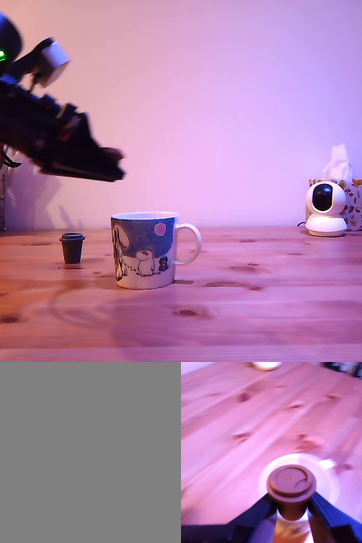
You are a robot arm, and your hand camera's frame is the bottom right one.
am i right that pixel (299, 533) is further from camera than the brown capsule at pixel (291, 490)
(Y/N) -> Y
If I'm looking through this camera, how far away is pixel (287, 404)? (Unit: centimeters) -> 42.8 cm
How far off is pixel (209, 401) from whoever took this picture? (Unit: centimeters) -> 42.9 cm
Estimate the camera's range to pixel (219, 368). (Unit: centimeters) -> 54.4 cm
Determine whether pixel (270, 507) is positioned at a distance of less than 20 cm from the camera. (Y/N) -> Y
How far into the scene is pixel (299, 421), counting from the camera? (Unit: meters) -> 0.385 m
